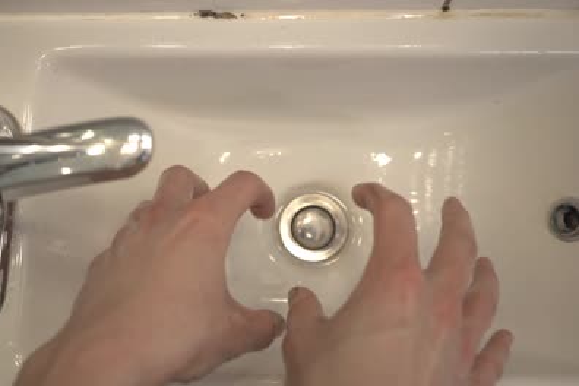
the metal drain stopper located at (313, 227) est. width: 63 millimeters
